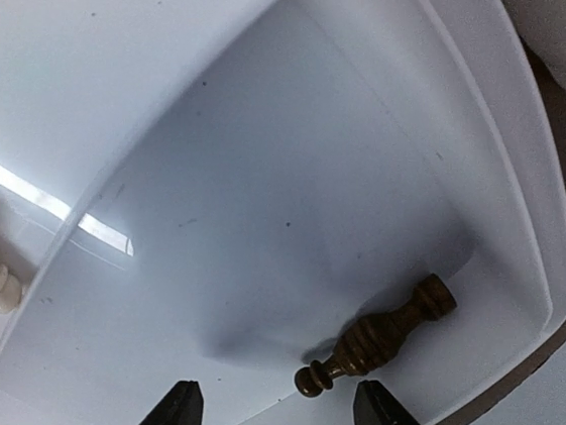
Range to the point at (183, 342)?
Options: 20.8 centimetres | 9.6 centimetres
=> 9.6 centimetres
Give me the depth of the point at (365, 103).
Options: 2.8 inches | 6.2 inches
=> 2.8 inches
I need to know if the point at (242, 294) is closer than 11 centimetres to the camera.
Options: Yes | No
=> Yes
